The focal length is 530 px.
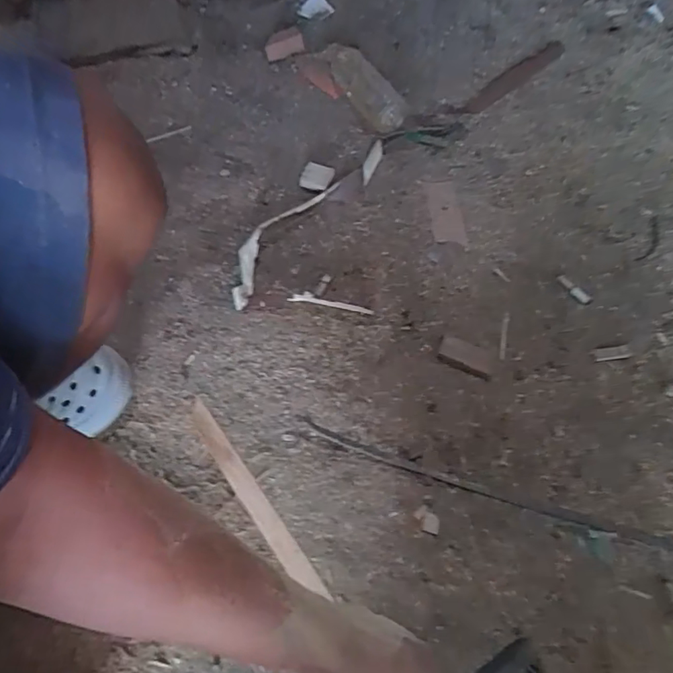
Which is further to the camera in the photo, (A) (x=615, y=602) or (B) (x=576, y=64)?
(B) (x=576, y=64)

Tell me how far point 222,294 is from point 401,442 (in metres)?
0.296

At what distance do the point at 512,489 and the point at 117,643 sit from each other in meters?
0.438

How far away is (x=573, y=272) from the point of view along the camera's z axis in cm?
71.3

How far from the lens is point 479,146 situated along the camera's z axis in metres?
0.814

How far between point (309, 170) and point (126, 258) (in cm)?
52.0

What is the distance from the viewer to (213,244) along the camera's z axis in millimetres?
735

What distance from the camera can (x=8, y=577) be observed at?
0.859ft

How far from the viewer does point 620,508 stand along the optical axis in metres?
0.575

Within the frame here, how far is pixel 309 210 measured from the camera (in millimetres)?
762

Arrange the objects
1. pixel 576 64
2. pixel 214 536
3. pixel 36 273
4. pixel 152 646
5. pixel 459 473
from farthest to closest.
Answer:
pixel 576 64 → pixel 459 473 → pixel 152 646 → pixel 214 536 → pixel 36 273

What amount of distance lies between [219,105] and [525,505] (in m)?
0.755

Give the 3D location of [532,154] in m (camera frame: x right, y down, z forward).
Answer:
(0.298, -0.275, 0.801)

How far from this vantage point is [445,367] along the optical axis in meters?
0.663

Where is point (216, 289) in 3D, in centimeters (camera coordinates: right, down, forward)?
(-15.8, -6.2, 69.6)

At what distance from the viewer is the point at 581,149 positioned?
0.810 m

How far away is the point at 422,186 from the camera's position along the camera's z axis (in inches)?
30.97

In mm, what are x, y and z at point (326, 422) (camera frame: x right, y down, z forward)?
(-12, 102, 631)

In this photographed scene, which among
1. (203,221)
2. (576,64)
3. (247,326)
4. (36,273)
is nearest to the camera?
(36,273)

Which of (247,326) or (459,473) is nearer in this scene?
(459,473)

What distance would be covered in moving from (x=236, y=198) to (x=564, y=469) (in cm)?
57.4

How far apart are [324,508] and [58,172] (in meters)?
0.445

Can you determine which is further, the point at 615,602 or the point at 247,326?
the point at 247,326
